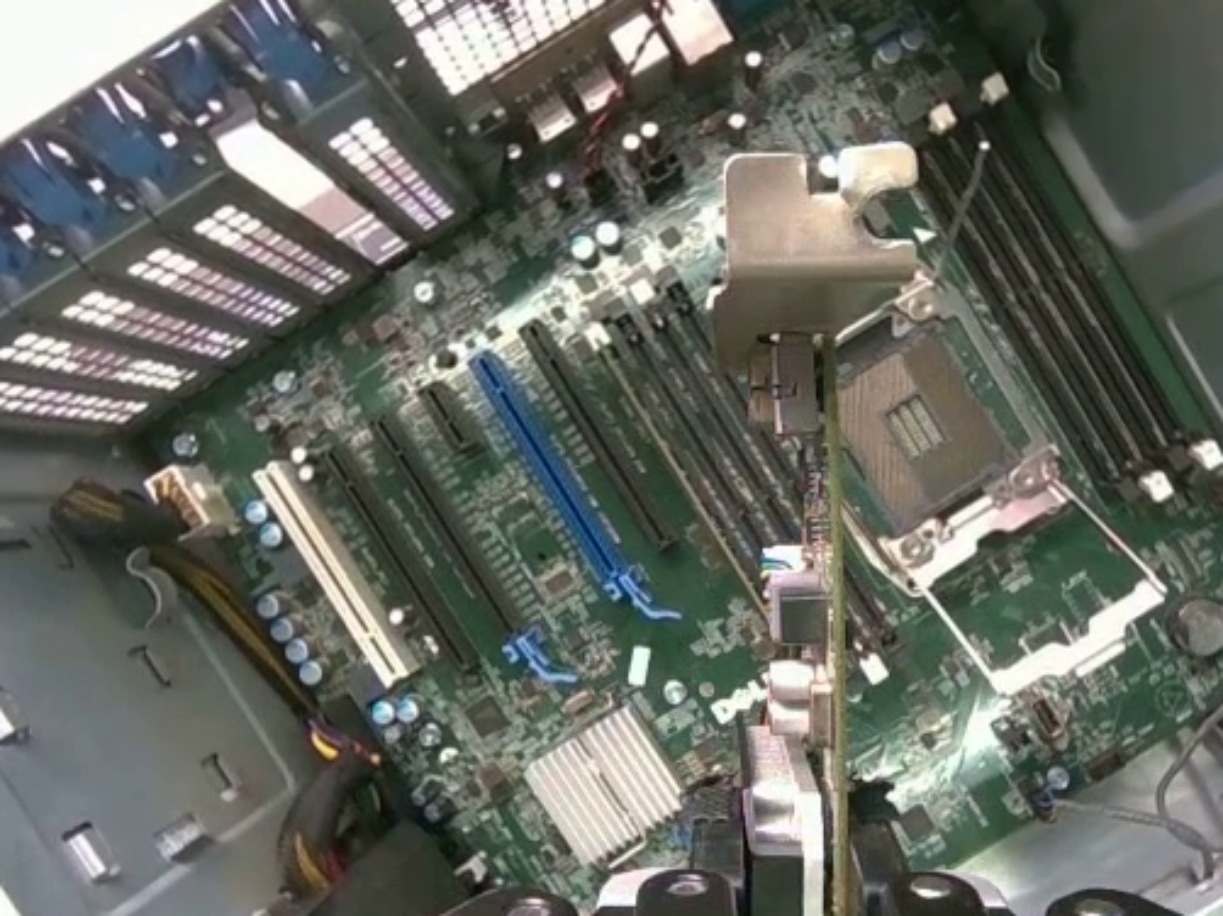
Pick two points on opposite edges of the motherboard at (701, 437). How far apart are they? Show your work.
True size ≈ 29.3 cm
Opposite edges: (507, 159), (986, 843)
Apparent size = √((986 − 507)² + (843 − 159)²) = 835 px
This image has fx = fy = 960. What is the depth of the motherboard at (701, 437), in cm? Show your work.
Distance = focal length × true size ÷ apparent size = 960 × 29.3 ÷ 835 = 33.7 cm
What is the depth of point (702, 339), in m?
0.333
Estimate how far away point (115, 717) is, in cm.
25.5
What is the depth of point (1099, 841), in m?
0.359
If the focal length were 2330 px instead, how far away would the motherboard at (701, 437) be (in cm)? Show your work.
Distance = focal length × true size ÷ apparent size = 2330 × 29.3 ÷ 835 = 81.8 cm
